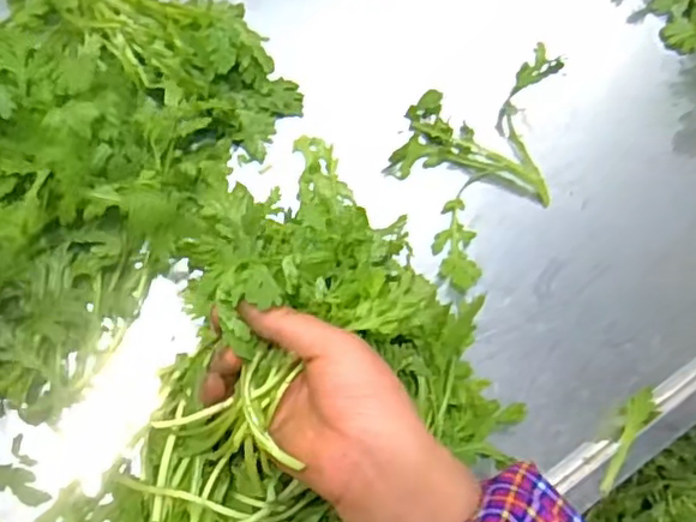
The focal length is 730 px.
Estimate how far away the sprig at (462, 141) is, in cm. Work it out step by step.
Endpoints: (383, 171), (540, 171)
Real size ~ 10.9 cm
Size in the image = 540 - 383 = 157 px
Distance = focal length * real size / size in the image = 730 * 10.9 / 157 = 50.7 cm
